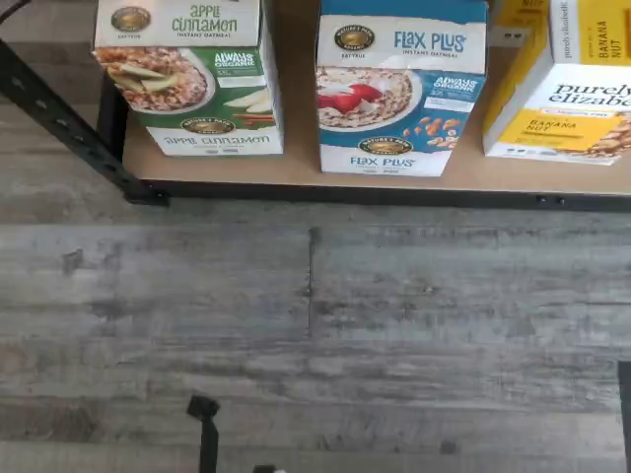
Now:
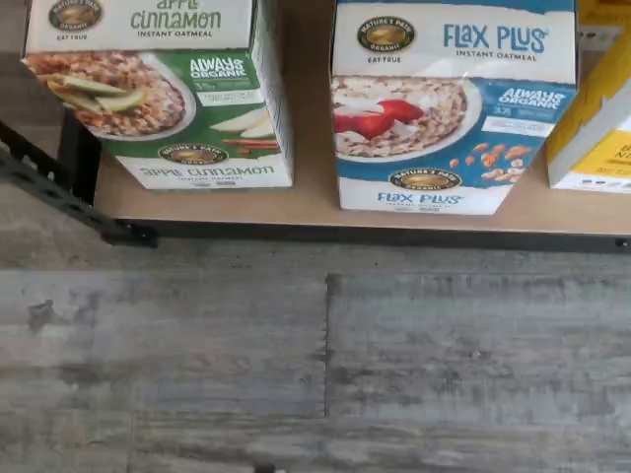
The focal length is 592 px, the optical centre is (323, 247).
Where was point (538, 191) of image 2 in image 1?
[476, 158]
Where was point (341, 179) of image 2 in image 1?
[322, 146]
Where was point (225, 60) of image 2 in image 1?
[240, 54]
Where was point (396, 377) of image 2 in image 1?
[366, 309]
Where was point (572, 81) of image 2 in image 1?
[481, 71]
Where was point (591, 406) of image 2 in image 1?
[517, 329]
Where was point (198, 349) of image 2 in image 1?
[205, 288]
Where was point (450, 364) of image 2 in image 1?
[408, 297]
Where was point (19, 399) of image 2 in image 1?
[56, 330]
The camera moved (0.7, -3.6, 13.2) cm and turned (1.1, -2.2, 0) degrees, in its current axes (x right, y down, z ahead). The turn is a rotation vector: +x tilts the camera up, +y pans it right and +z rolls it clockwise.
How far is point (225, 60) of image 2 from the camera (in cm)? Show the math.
Match in image 1: (240, 54)
Lens distortion: small
Corrected for the turn = (240, 54) rotated by (-1.1, 2.2, 0) degrees = (263, 67)
Disparity in x = 263 − 225 = 38 px
Pixels from centre = 263 − 323 = -60 px
Depth = (focal length × move right − pixels from centre × move ahead) / disparity = (592 × 0.7 − (-60) × 13.2) / 38 = (414.4 − (-792)) / 38 = 1206.4 / 38 = 31.7 cm
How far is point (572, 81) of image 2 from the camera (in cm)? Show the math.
Match in image 1: (481, 71)
Lens distortion: small
Corrected for the turn = (481, 71) rotated by (-1.1, 2.2, 0) degrees = (505, 81)
Disparity in x = 505 − 572 = -67 px
Pixels from centre = 505 − 323 = 182 px
Depth = (focal length × move right − pixels from centre × move ahead) / disparity = (592 × 0.7 − 182 × 13.2) / (-67) = (414.4 − 2402.4) / (-67) = -1988 / (-67) = 29.7 cm
